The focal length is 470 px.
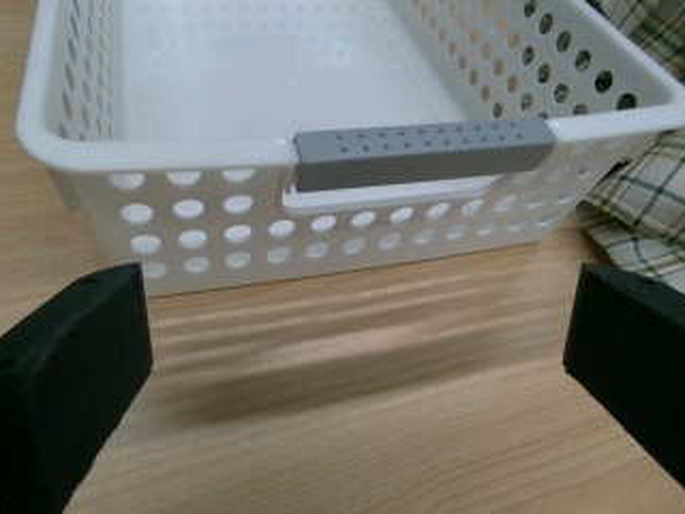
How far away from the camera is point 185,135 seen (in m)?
0.233

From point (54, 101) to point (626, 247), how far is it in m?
0.232

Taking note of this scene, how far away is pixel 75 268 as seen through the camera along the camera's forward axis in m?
0.179

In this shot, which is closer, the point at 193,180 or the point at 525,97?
the point at 193,180

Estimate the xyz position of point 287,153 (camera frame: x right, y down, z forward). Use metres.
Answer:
(-0.014, -0.026, 0.118)

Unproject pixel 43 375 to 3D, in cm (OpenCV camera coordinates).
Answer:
(-3.9, 1.5, 5.7)

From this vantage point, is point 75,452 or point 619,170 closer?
point 75,452

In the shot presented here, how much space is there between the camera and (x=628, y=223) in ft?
0.727

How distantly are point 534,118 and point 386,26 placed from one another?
22.6 cm

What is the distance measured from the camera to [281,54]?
0.950 ft

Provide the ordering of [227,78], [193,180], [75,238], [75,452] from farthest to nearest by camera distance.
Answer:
[227,78] → [75,238] → [193,180] → [75,452]

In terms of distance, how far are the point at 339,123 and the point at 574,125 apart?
138mm

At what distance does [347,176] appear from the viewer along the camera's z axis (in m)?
0.126

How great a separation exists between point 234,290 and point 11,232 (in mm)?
97

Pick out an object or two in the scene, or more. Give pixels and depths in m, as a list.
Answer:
- basket (71, 118): 0.137 m

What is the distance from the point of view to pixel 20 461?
0.185 feet

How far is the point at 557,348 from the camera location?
0.649 ft

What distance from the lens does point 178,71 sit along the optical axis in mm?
264
